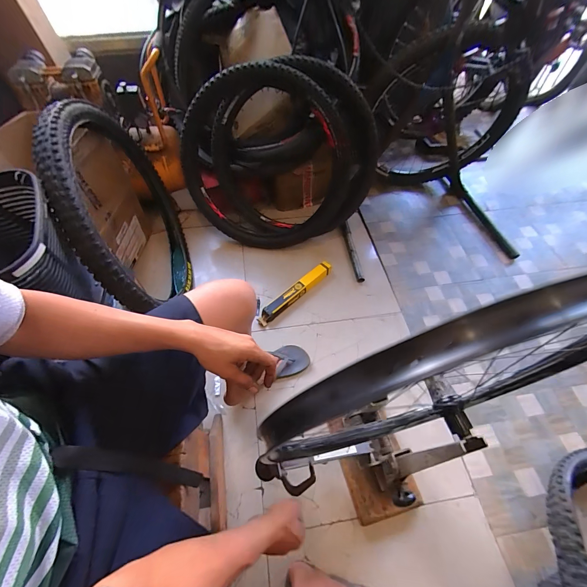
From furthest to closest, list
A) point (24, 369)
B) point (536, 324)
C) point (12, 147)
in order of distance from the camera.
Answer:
point (12, 147) → point (24, 369) → point (536, 324)

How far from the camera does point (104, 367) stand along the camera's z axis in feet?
1.508

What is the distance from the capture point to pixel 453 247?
135.3 centimetres

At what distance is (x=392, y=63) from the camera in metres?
1.211

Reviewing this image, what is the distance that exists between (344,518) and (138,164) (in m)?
1.360

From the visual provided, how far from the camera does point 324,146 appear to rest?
46.50 inches

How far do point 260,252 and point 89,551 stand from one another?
1.120m

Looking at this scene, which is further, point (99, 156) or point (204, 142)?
point (204, 142)

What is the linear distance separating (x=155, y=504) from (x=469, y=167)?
1945 mm

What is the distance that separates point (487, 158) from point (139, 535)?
6.692ft

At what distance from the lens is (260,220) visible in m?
1.331

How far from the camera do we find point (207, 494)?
83.9 cm

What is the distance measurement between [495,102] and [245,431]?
2.320 meters

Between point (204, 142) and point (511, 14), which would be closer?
point (511, 14)

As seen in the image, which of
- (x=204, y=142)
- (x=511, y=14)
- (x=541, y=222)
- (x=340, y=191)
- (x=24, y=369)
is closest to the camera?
(x=24, y=369)

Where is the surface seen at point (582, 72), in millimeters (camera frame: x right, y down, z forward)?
(1660, -1269, 1696)

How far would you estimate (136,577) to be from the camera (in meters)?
0.291

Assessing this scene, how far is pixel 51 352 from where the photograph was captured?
1.280 feet

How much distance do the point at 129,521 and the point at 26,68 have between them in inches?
53.07

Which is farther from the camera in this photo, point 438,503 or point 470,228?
point 470,228

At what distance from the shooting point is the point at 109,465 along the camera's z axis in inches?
15.20

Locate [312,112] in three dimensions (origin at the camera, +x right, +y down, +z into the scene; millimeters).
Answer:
(70, -667, 1090)

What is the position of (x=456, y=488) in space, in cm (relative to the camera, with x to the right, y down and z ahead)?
(46.8, 55.9, 84.6)
